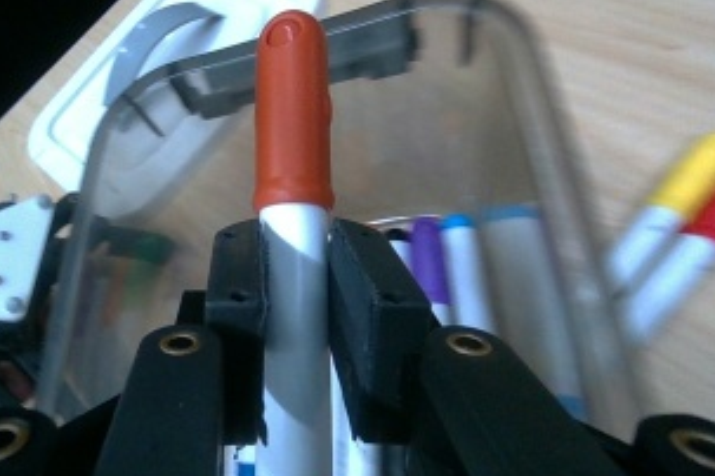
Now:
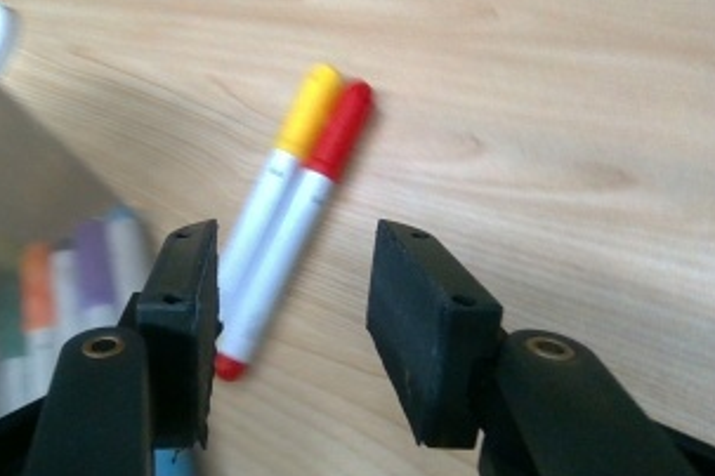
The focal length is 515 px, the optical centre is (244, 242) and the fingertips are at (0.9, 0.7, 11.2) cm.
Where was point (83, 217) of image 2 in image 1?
[419, 213]
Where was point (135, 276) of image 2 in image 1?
[475, 280]
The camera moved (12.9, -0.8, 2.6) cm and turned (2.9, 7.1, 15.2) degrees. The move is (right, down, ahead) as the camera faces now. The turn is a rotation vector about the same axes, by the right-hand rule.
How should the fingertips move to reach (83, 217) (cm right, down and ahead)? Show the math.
Same point in image 1: (419, 213)
Lens distortion: small
Without the rotation = (419, 213) rotated by (-2.9, -7.1, -15.2) degrees = (341, 204)
Disparity in x = 341 - 83 = 258 px
Pixels from centre = 341 - 244 = 97 px
Depth = (focal length × move right - pixels from centre × move ahead) / disparity = (515 × 12.9 - 97 × 2.6) / 258 = (6643.5 - 252.2) / 258 = 6391.3 / 258 = 24.8 cm
Right of the camera = (x - centre x) × depth / focal length = (83 - 244) × 24.8 / 515 = -7.8 cm
Down from the camera = (y - centre y) × depth / focal length = (217 - 242) × 24.8 / 515 = -1.2 cm
From the fingertips = (right, down, depth) - fingertips = (-7.8, -1.2, 24.8) - (0.9, 0.7, 11.2) = (-8.7, -1.9, 13.6) cm
Would closing now pinch that exact spot? no
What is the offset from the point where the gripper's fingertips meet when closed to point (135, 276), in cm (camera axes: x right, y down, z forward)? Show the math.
Same point in image 1: (475, 280)
Lens distortion: small
Without the rotation = (475, 280) rotated by (-2.9, -7.1, -15.2) degrees = (408, 253)
Disparity in x = 408 - 135 = 273 px
Pixels from centre = 408 - 244 = 164 px
Depth = (focal length × move right - pixels from centre × move ahead) / disparity = (515 × 12.9 - 164 × 2.6) / 273 = (6643.5 - 426.4) / 273 = 6217.1 / 273 = 22.8 cm
Right of the camera = (x - centre x) × depth / focal length = (135 - 244) × 22.8 / 515 = -4.8 cm
Down from the camera = (y - centre y) × depth / focal length = (276 - 242) × 22.8 / 515 = 1.5 cm
From the fingertips = (right, down, depth) - fingertips = (-4.8, 1.5, 22.8) - (0.9, 0.7, 11.2) = (-5.7, 0.8, 11.6) cm
Would closing now pinch that exact spot? no
